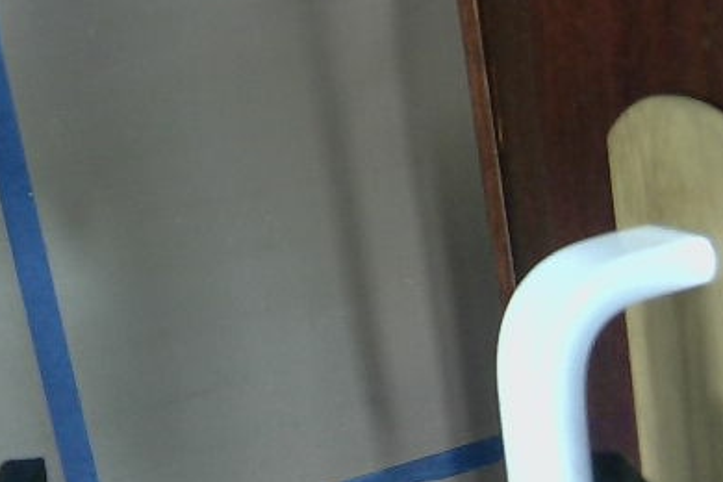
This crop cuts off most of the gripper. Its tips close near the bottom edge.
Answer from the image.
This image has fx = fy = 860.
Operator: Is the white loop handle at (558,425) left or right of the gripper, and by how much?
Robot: 39 millimeters to the right
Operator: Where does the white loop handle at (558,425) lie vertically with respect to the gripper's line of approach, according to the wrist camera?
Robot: 19 millimeters up
